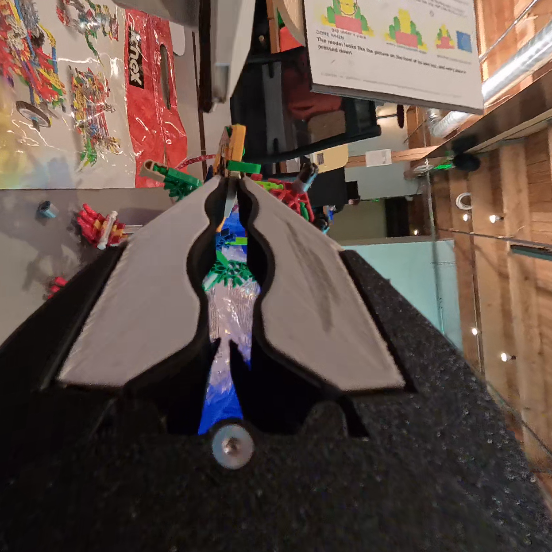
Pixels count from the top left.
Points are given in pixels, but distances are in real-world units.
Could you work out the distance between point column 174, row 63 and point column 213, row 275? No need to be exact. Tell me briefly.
Just about 37 centimeters.

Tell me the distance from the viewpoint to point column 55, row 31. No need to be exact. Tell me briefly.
Depth: 20 centimeters.

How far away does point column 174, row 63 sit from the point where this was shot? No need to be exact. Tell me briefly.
40 centimeters, roughly.

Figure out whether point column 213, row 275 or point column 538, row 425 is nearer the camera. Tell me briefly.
Point column 213, row 275, by the look of it.

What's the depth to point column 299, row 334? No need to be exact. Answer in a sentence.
I'd estimate 8 centimeters.

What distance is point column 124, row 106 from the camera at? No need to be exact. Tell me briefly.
Looks like 29 centimeters.

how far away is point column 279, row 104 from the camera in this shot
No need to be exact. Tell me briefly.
Estimated at 141 centimeters.

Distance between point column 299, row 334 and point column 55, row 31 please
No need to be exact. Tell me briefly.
Roughly 27 centimeters in a straight line.

